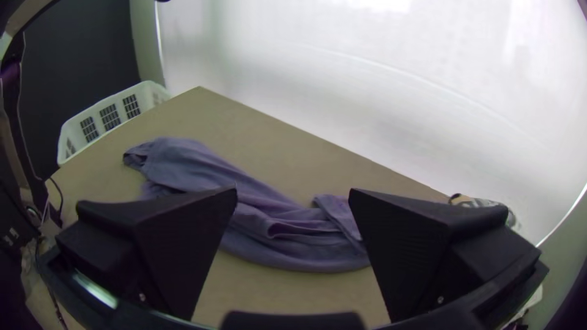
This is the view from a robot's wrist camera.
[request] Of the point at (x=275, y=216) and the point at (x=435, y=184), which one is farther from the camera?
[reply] the point at (x=435, y=184)
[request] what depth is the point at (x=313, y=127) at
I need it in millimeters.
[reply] approximately 607 mm
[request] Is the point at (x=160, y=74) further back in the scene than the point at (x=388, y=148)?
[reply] yes
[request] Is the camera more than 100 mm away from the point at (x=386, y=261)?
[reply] no
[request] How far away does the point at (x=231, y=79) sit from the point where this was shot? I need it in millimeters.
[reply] approximately 700 mm
